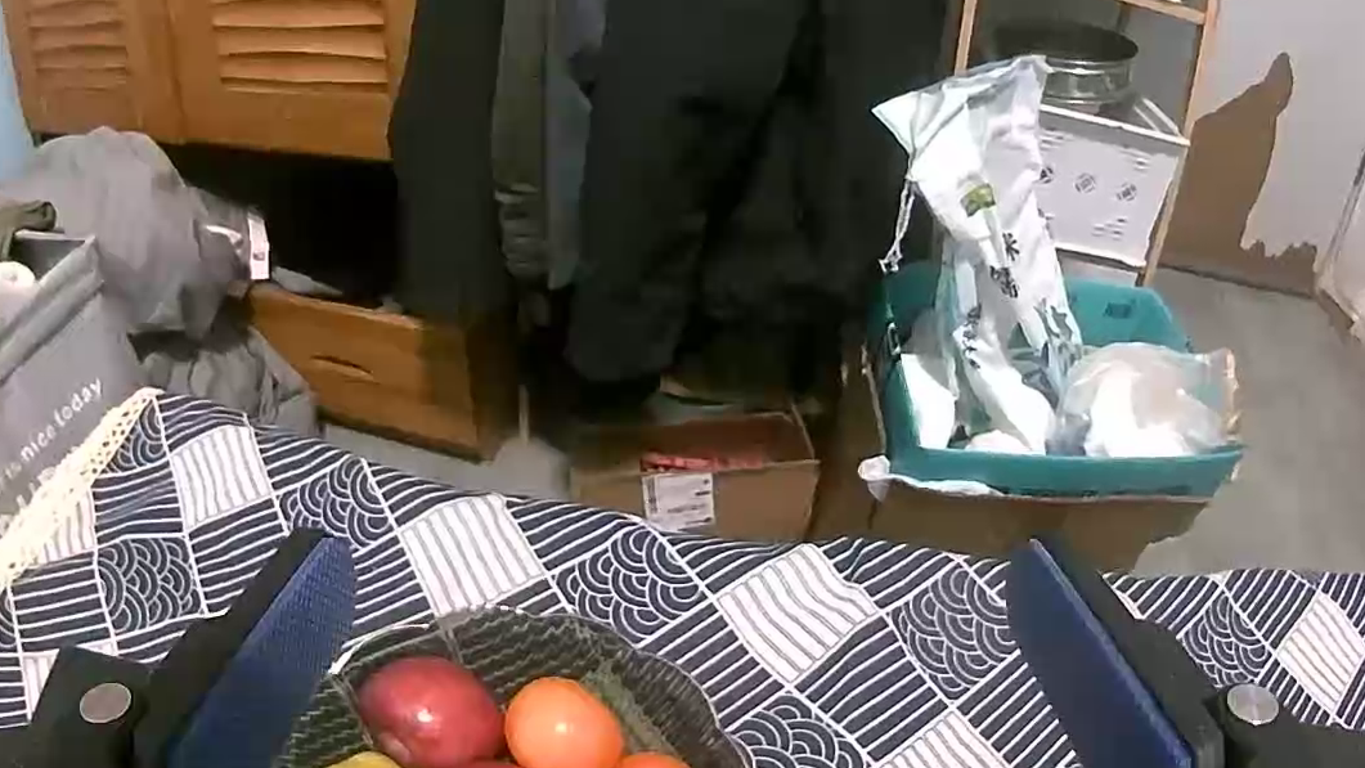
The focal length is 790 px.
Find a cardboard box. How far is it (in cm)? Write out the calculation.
Position in the image: (735, 474)
Edge pixels: (570, 491), (819, 473)
Apparent size = sqrt((819 - 570)**2 + (491 - 473)**2) = 250 px
Physical size ~ 27.2 cm
Distance from the camera = focal length * physical size / apparent size = 790 * 27.2 / 250 = 86.0 cm
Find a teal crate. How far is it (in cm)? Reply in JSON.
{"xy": [1107, 311], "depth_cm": 80.7}
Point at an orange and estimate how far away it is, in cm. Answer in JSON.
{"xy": [564, 735], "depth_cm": 33.7}
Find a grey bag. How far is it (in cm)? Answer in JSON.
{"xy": [13, 404], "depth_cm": 43.1}
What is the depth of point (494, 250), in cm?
72.4
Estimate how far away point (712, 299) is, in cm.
77.4
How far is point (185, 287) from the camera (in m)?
0.747
